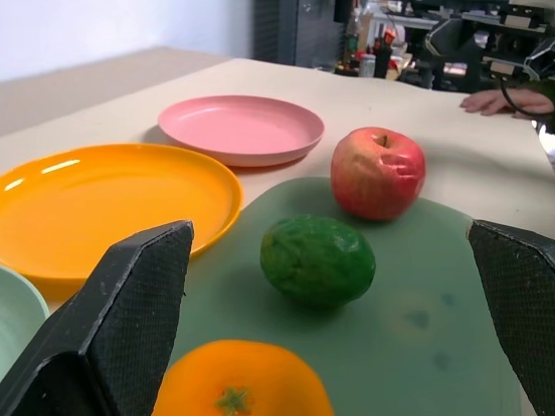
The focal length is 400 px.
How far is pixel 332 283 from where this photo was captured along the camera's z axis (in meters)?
0.21

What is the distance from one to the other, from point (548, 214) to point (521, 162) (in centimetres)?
14.8

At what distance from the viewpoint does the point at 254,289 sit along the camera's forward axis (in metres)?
0.25

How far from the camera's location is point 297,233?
0.22 metres

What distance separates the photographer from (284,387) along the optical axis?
0.481ft

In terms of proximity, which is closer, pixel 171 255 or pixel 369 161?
pixel 171 255

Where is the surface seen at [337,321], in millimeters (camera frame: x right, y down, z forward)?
(35, 66, 230)

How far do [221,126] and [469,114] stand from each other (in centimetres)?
40.8

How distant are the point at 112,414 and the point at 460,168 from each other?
44.4 centimetres

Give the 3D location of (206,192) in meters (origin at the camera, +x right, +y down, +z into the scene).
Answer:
(-0.060, -0.014, 0.344)

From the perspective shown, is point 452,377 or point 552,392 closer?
point 552,392

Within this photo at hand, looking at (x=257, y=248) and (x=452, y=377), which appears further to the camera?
(x=257, y=248)

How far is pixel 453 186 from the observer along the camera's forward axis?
1.287 ft

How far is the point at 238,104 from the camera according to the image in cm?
55.2

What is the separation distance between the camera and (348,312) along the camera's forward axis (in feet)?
0.78

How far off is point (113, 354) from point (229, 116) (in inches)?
19.32

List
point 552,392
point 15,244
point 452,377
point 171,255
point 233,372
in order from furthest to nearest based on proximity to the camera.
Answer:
point 15,244, point 452,377, point 233,372, point 171,255, point 552,392

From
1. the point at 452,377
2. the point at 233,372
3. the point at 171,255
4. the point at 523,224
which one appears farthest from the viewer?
the point at 523,224

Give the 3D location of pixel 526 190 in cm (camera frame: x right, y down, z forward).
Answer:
(25.6, -1.8, 39.5)

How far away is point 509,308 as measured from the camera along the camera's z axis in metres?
0.08

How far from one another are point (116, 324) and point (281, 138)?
1.390ft

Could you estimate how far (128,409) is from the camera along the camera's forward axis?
0.07 m
